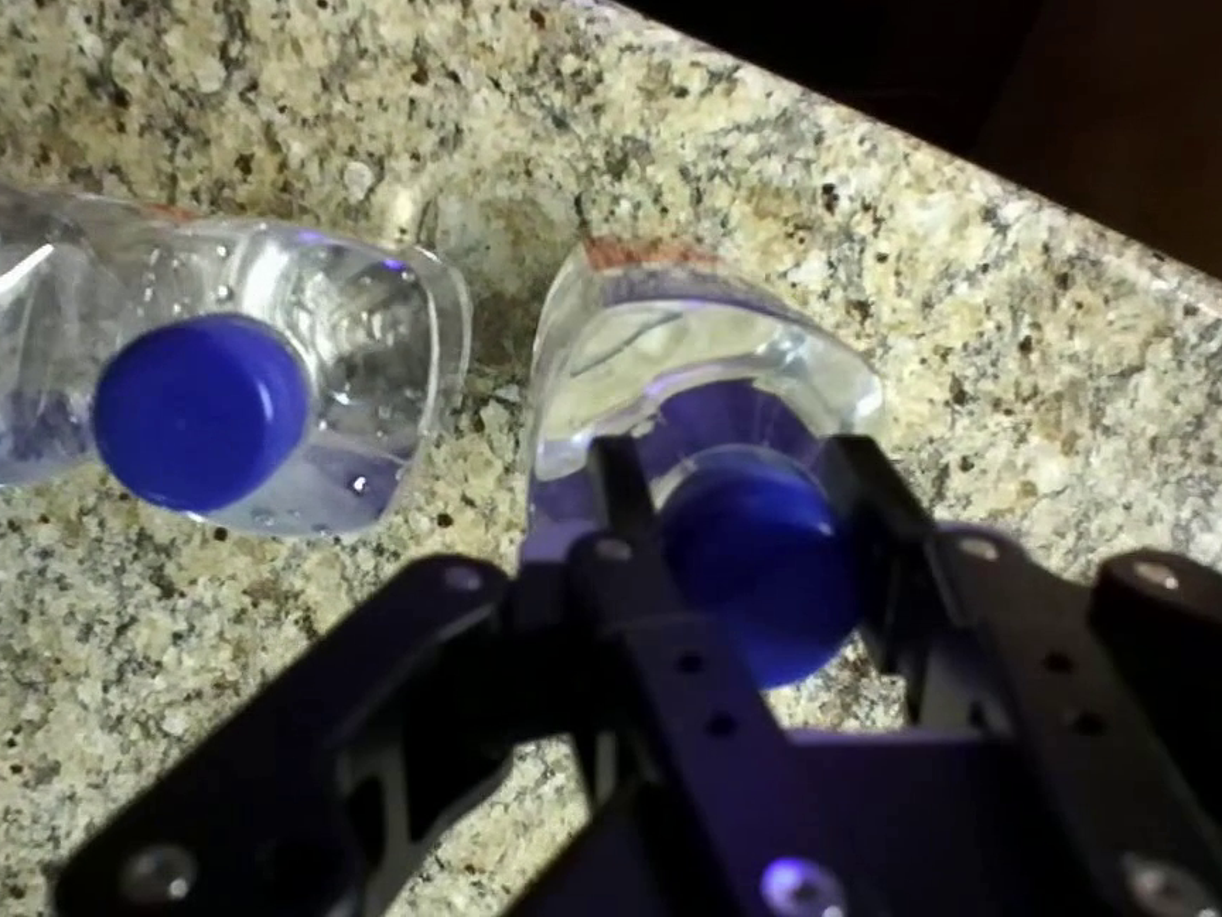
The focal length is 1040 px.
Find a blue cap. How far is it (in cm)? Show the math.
Position in the image: (758, 572)
Edge pixels: (689, 471), (840, 645)
Span in pixels = sqrt((840 - 689)^2 + (645 - 471)^2) = 230 px
Actual span ≈ 3.4 cm
Distance = focal length * actual span / span in pixels = 1040 * 3.4 / 230 = 15.4 cm
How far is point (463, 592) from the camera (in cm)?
11.6
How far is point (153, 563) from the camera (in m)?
0.348
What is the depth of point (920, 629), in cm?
13.0
